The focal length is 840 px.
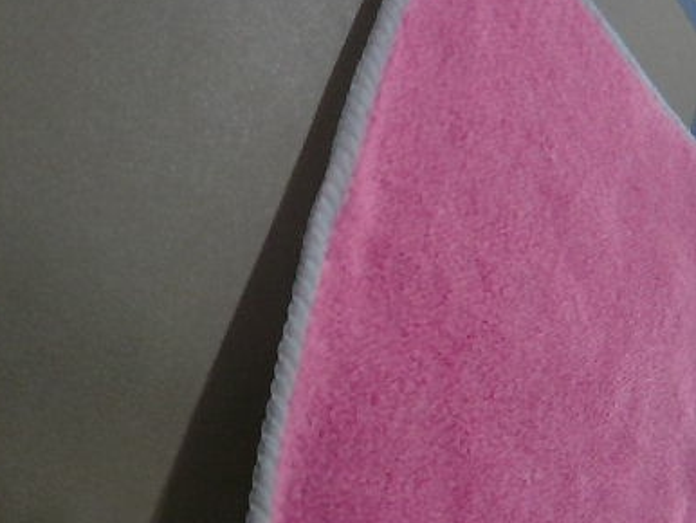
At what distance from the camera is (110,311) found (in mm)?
154

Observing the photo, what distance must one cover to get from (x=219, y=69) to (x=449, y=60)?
0.073m

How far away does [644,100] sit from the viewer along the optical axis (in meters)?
0.292

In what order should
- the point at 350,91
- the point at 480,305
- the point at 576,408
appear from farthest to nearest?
the point at 576,408 > the point at 480,305 > the point at 350,91

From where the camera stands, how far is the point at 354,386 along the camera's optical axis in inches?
7.53

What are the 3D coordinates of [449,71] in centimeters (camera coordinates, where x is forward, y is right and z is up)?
(22.3, 2.6, 5.0)

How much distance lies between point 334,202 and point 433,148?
3.8cm

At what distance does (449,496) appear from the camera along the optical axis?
0.211 m

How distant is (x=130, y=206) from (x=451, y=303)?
0.302 ft

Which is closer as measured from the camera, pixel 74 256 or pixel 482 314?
pixel 74 256

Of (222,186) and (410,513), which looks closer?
(222,186)

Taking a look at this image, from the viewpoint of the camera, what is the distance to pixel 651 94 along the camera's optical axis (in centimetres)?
29.7

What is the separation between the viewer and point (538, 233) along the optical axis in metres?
0.245

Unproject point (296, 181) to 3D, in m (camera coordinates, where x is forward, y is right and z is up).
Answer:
(0.187, -0.012, 0.018)

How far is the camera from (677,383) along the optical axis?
0.295 meters

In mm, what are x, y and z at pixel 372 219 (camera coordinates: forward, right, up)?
(200, 6, 10)

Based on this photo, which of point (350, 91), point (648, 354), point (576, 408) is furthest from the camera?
point (648, 354)

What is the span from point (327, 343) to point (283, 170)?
0.130ft

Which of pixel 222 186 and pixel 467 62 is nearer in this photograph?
pixel 222 186

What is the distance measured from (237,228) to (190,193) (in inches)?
0.52

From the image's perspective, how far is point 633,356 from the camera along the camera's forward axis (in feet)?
0.905

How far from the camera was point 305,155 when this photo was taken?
0.189 meters
